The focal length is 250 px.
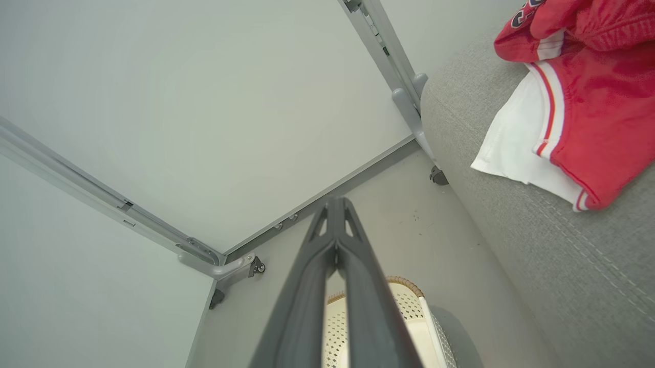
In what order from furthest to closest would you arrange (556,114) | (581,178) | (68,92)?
(68,92) > (556,114) > (581,178)

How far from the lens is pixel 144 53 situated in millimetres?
643

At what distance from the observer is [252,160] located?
2.840ft

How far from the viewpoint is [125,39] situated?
2.027 feet

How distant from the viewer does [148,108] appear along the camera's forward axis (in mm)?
737

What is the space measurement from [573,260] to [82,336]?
101.0 cm

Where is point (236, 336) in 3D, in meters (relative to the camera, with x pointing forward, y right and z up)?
(0.887, -0.333, -0.480)

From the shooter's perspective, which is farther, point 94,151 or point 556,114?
point 94,151

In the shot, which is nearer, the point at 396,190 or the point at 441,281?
the point at 441,281

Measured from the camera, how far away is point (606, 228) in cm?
16.8

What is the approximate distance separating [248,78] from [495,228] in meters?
0.702

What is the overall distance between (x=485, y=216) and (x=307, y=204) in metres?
0.747

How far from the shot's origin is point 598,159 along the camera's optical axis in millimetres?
166

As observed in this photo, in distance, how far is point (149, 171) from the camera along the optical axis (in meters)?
0.876

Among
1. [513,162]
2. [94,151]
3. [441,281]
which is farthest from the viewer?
[94,151]

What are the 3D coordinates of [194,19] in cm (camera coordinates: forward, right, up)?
(60.4, -33.4, 46.0)

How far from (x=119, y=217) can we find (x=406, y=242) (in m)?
0.970

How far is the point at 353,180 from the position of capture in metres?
0.996

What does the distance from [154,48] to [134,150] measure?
352 mm

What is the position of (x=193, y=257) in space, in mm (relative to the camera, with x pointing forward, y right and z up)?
(1005, -548, -221)

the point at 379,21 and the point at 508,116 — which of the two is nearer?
the point at 508,116

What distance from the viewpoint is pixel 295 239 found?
3.391 feet

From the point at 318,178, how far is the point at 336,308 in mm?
513
